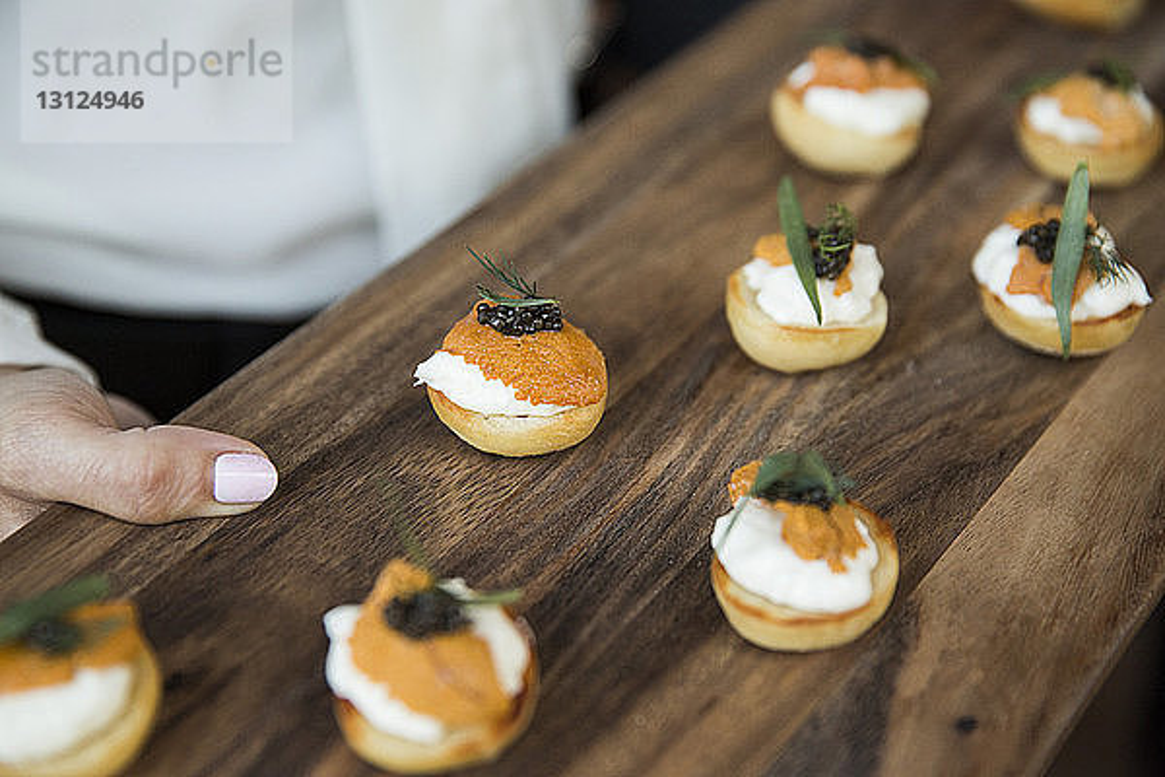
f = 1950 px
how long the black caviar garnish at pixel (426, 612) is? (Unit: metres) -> 0.017
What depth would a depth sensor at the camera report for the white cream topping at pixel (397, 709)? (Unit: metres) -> 0.401
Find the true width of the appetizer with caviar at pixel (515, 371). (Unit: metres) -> 0.038
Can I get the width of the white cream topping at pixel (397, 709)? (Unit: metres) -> 0.043
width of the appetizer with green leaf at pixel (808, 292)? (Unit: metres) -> 0.041
